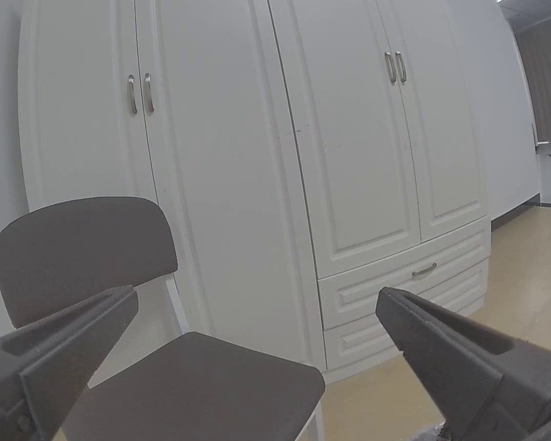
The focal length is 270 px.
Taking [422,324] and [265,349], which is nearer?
[422,324]

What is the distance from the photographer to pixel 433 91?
793 mm

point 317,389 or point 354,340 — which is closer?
point 317,389

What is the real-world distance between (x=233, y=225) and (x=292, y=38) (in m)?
0.568

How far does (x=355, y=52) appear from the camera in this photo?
0.703 meters

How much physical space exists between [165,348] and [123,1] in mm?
935

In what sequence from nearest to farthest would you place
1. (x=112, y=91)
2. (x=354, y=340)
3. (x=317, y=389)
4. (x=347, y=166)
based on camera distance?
1. (x=317, y=389)
2. (x=112, y=91)
3. (x=347, y=166)
4. (x=354, y=340)

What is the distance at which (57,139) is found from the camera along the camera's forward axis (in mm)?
561

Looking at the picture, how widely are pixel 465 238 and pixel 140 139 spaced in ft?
3.840

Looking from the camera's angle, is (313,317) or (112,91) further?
(313,317)

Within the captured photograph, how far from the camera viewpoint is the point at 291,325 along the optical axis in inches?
32.31

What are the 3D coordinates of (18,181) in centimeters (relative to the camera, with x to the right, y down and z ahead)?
(-95.6, -9.4, 72.3)

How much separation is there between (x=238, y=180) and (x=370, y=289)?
552mm

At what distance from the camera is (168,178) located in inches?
25.73

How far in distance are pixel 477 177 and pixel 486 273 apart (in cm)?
42.8

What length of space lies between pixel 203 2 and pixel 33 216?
0.699 m

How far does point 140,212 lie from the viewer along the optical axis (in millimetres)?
564

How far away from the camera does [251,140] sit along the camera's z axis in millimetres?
685

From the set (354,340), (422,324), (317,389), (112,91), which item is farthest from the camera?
(354,340)

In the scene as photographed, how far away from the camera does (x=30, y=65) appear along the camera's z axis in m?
0.489

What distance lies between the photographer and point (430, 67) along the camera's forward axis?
0.774 metres

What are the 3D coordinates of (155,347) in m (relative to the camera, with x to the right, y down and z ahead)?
(-0.347, 0.395, 0.734)

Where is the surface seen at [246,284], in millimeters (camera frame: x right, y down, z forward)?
(-80, 183, 760)
